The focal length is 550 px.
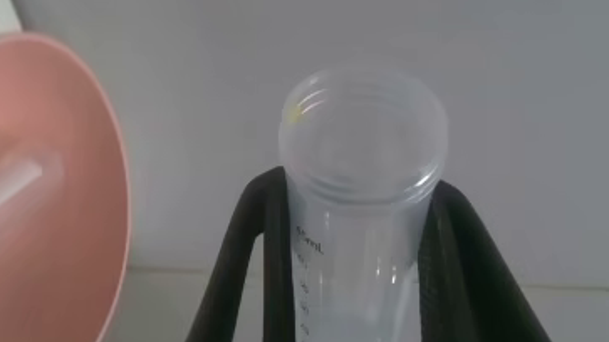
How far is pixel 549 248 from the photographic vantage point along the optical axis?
1.252 feet

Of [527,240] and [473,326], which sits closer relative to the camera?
[473,326]

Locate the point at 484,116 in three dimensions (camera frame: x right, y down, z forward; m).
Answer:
(0.107, -0.032, 0.328)

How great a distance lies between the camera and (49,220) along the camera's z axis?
0.887 ft

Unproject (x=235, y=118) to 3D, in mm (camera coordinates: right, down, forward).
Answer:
(-43, -33, 348)

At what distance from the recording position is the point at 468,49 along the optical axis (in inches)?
11.98

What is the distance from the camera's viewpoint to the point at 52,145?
26.6 cm

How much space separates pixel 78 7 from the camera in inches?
12.31

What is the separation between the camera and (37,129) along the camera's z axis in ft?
0.85

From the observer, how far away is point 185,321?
478 mm

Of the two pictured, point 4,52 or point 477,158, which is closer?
point 4,52

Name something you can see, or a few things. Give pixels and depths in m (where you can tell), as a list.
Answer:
- bowl (61, 277): 0.265 m
- empty clear test tube (358, 243)

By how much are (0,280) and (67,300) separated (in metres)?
0.03

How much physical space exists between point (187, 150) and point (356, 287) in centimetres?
26.3

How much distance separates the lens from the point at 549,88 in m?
0.31

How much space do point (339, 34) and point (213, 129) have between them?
0.340ft

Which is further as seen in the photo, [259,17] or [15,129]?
[259,17]

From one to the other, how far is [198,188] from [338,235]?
285mm
